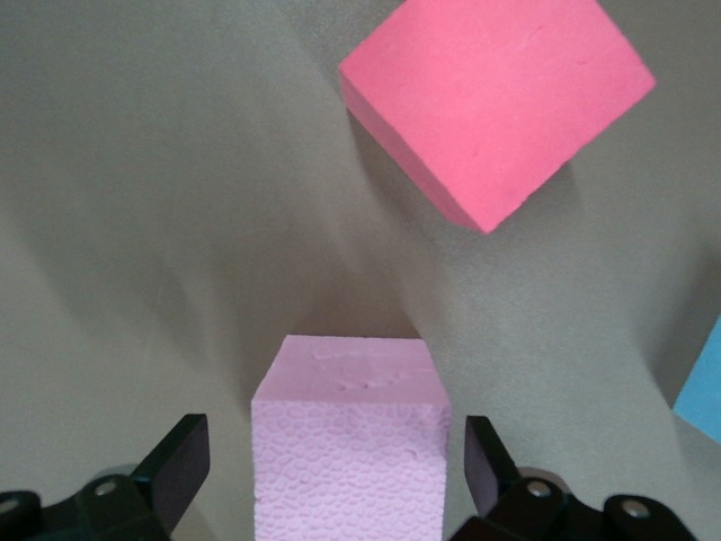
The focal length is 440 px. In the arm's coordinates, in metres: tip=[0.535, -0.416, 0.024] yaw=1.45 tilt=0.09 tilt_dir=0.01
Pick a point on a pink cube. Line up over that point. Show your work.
Pink cube: at (348, 434)
Going straight down, the gripper lands at: (336, 440)
Error right in the image ≈ 0.006 m
Error up in the image ≈ 0.020 m
Image right, in the arm's axes = (cos(yaw), sin(yaw)) = (cos(1.45), sin(1.45)) = (0.121, 0.993)
Image up, in the arm's axes = (-sin(yaw), cos(yaw)) = (-0.993, 0.121)
Move = error right × image right + error up × image up = 0.006 × (0.121, 0.993) + 0.020 × (-0.993, 0.121) = (-0.019, 0.008) m
New position = tip + move = (0.535, -0.416) + (-0.019, 0.008) = (0.516, -0.408) m
Length of the move = √((-0.019)² + 0.008²) = 0.021 m
Already lined up (within 0.02 m)? 0.021 ≥ 0.02, so no
